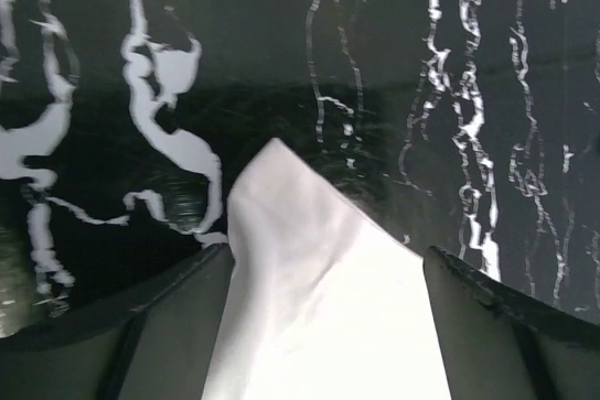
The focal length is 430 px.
How far does the white fabric at (325, 368) sit from the gripper fingertips? Answer in centimeters. Roughly is fine. 6 cm
